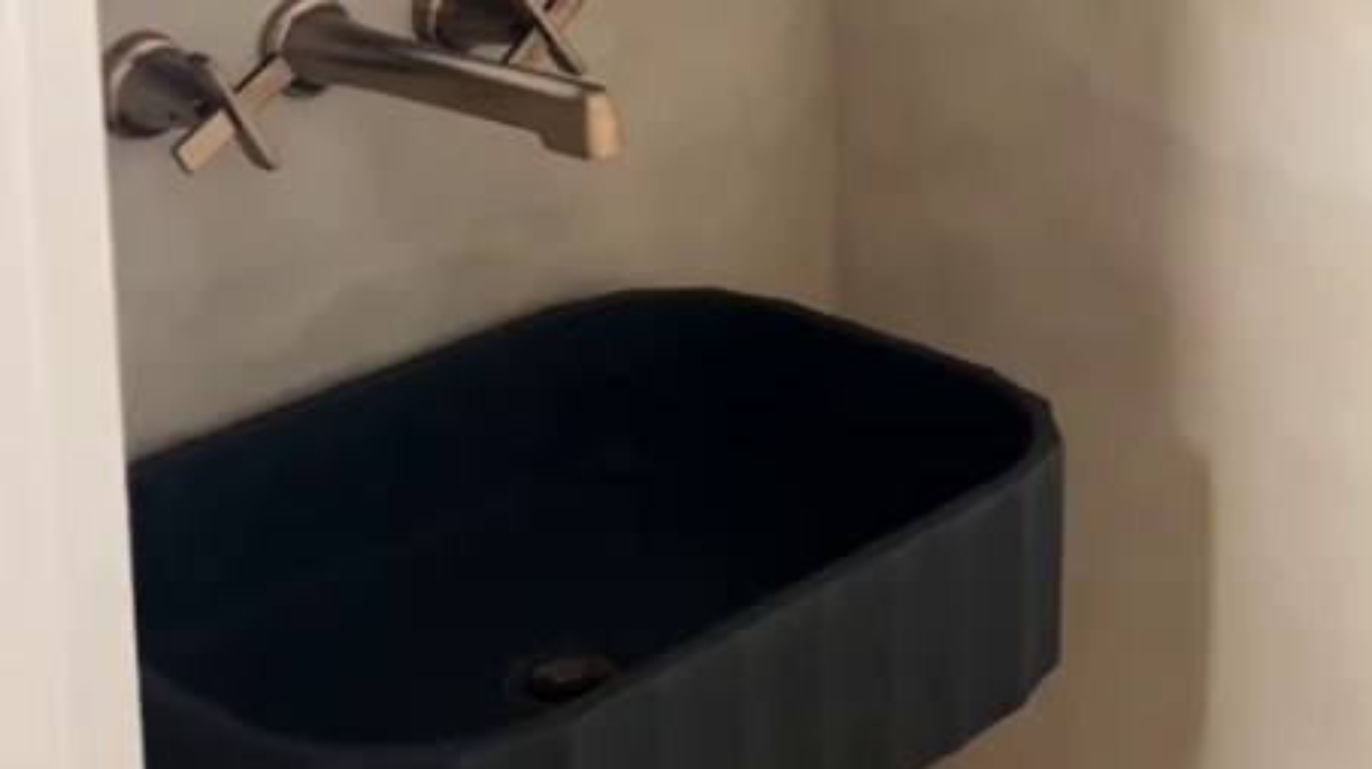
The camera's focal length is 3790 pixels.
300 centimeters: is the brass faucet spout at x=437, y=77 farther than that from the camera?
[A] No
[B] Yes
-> A
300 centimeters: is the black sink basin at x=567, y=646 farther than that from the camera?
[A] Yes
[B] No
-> B
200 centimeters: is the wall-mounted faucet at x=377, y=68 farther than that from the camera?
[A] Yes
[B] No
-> B
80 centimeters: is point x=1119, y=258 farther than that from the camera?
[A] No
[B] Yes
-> B
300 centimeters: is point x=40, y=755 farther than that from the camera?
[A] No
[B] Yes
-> A
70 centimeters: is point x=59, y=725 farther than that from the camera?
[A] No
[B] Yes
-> B
